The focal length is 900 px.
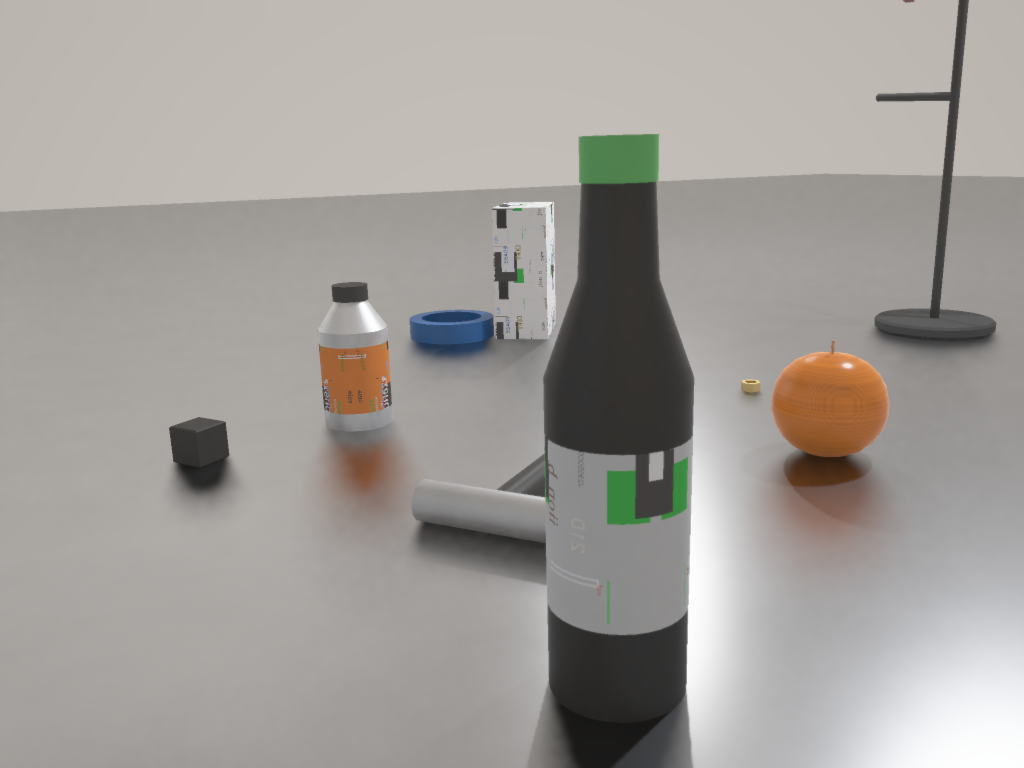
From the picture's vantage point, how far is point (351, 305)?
74.8 cm

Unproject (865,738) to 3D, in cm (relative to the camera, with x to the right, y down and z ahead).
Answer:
(13.9, 13.9, 35.2)

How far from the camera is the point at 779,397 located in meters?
0.657

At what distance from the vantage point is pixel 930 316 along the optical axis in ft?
3.610

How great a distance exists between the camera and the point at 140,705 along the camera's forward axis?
38.6 centimetres

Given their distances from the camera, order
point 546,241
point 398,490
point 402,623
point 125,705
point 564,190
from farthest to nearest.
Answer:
point 564,190, point 546,241, point 398,490, point 402,623, point 125,705

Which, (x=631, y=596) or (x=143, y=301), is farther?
(x=143, y=301)

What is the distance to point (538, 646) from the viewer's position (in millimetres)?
423

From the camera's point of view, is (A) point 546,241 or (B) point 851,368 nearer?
(B) point 851,368

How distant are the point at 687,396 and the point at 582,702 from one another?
13.4cm

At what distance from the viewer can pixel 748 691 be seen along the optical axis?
1.260 feet

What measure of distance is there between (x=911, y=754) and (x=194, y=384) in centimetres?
77.6

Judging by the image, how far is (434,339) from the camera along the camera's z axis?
3.593 feet

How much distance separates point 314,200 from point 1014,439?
434.6 centimetres

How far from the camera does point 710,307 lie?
1292 mm

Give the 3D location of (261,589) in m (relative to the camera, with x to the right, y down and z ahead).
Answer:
(-0.136, 0.111, 0.487)

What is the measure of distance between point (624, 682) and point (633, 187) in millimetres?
194
